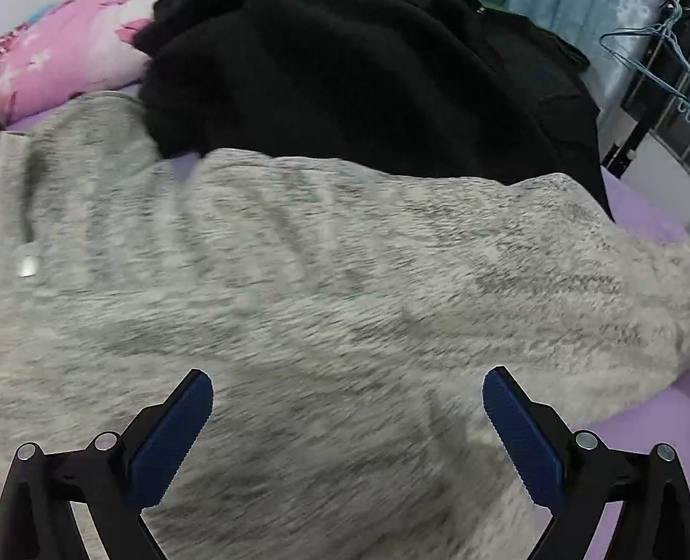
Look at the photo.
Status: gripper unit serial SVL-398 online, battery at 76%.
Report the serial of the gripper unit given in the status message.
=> The gripper unit's serial is SVL-398.
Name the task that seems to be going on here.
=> Handling or folding clothes
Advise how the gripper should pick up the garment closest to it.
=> Pinch a raised fold of the fabric gently and lift slowly so it doesn't snag or stretch.
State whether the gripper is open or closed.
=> The gripper is open, with its two fingers spread wide apart.
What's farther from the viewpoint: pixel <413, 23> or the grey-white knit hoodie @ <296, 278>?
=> pixel <413, 23>
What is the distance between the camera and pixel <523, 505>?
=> about 0.122 m
